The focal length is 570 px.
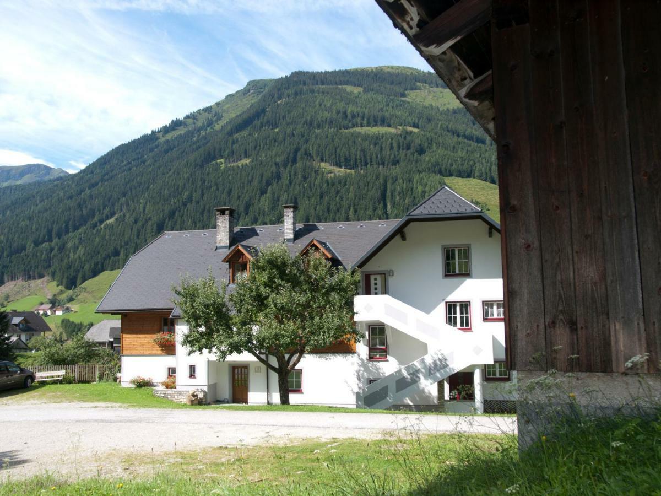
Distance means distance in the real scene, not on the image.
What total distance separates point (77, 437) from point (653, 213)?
14.7m

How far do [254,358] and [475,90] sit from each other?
87.0ft

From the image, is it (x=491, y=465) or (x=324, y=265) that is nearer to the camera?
(x=491, y=465)

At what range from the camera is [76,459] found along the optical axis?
11.1 metres

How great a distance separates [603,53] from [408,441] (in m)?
8.07

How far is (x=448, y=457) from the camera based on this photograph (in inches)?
293

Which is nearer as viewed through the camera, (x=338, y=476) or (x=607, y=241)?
(x=607, y=241)

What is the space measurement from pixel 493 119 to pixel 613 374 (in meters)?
3.43

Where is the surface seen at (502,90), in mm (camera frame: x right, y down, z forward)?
(1470, -1347, 4891)

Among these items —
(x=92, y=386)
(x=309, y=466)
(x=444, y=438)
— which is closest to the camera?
(x=309, y=466)

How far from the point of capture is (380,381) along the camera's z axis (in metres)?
26.0

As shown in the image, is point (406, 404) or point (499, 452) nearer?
point (499, 452)

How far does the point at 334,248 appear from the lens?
32906 mm

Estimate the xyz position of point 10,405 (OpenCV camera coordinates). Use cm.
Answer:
(-1457, 718, 2606)

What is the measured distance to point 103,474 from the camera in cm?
909

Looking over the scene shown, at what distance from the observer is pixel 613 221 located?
440 centimetres

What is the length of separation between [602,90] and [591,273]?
57.6 inches

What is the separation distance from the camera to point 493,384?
7.83 meters

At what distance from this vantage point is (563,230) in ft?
15.0

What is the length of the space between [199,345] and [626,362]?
74.8 feet

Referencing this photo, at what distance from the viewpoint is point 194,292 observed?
25.6m

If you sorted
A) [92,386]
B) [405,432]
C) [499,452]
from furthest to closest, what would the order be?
[92,386], [405,432], [499,452]

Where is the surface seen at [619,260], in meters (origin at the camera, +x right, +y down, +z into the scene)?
(2.19, 0.10, 4.34)
